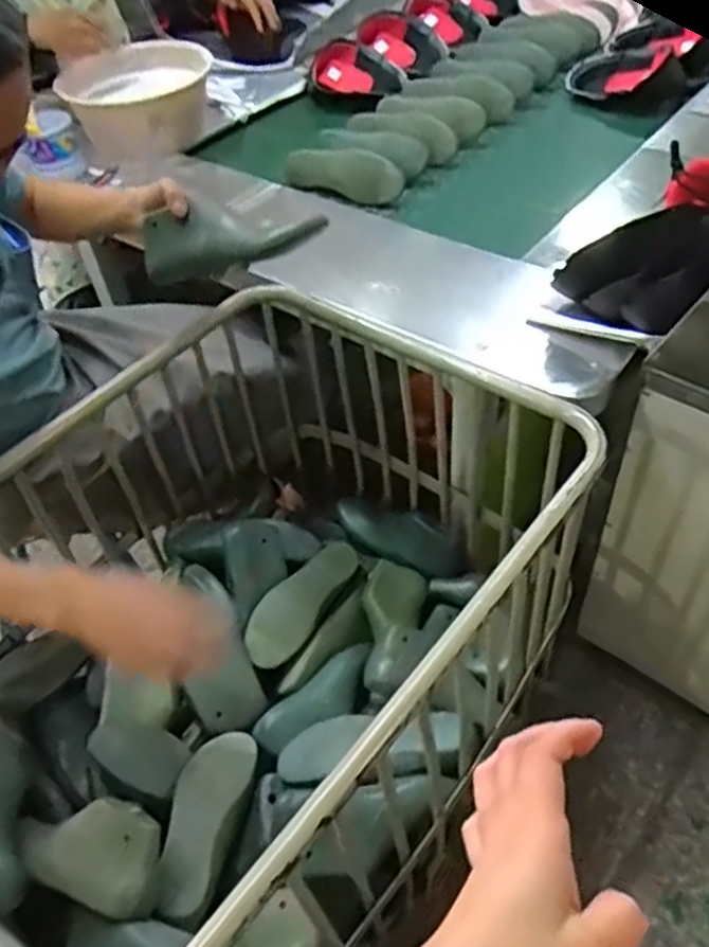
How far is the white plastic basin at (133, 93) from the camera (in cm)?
146.6
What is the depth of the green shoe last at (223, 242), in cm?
96.7
